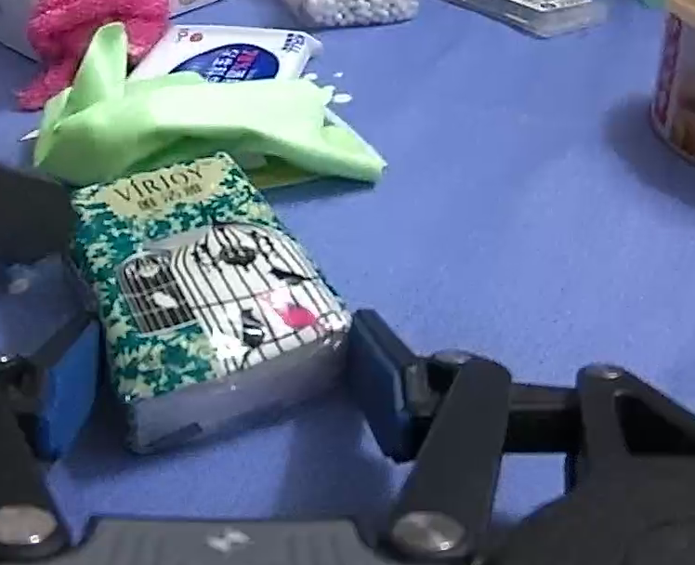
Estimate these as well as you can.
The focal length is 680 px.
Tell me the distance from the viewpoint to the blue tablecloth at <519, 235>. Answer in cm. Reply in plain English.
The blue tablecloth at <519, 235> sits about 20.2 cm away.
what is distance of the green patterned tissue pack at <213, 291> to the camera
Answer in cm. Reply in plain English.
Maybe 13.3 cm.
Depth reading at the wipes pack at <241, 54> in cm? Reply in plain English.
27.0 cm from the camera.
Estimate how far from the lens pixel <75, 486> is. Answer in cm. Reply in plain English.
Maybe 13.9 cm.
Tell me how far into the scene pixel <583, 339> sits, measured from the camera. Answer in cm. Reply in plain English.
17.0 cm from the camera.
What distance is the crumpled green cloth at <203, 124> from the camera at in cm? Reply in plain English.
18.6 cm or so.
